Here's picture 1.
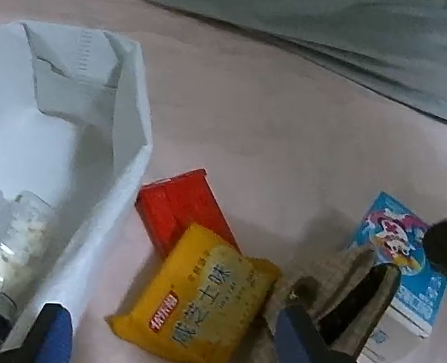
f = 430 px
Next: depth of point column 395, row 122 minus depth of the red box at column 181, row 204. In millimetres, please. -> 231 mm
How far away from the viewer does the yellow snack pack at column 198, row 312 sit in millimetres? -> 248 mm
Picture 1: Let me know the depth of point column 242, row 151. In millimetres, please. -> 393 mm
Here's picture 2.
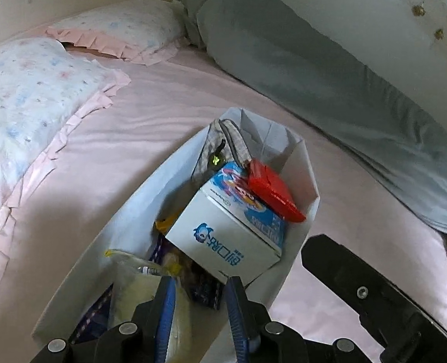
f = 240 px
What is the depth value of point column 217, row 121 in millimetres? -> 276 mm
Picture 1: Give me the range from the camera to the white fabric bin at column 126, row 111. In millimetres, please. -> 259 mm
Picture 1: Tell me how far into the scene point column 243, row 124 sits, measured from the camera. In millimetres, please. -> 423 mm
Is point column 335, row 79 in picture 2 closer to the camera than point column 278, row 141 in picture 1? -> nope
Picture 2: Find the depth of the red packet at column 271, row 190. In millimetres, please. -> 216 mm
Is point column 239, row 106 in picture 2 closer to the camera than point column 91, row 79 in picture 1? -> nope
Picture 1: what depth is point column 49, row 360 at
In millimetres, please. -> 90 mm
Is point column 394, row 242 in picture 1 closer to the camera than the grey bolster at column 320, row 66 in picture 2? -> yep
